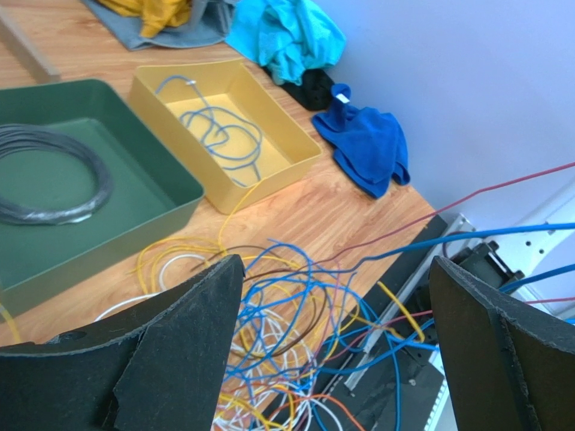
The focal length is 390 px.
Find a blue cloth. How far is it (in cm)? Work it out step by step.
Location: (362, 132)
Edges: (332, 100), (403, 184)
Size in the image = √((403 − 332)² + (184 − 100)²) = 110 px
Physical size ≈ 21.2 cm
Distance = focal length × physical size ÷ size in the image = 390 × 21.2 ÷ 110 = 75.2 cm
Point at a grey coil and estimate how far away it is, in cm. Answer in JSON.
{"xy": [0, 141], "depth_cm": 37.4}
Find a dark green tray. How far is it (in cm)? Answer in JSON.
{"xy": [24, 262], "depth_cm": 33.3}
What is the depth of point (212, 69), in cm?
55.6
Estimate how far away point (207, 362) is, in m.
0.109
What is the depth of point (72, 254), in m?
0.358
